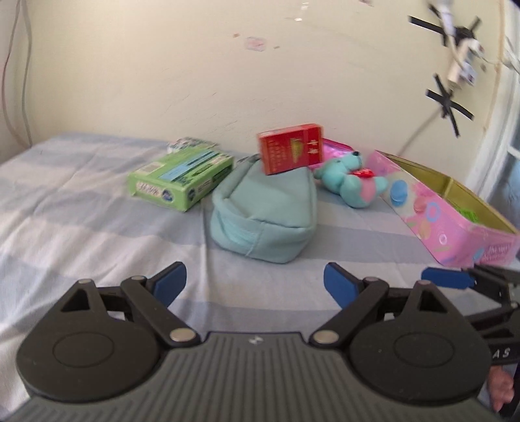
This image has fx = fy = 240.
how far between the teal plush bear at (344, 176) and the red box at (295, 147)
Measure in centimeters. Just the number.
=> 8.0
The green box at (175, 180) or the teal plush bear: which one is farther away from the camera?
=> teal plush bear
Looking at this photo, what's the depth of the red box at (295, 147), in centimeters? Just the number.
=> 31.6
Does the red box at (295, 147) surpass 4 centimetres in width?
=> yes
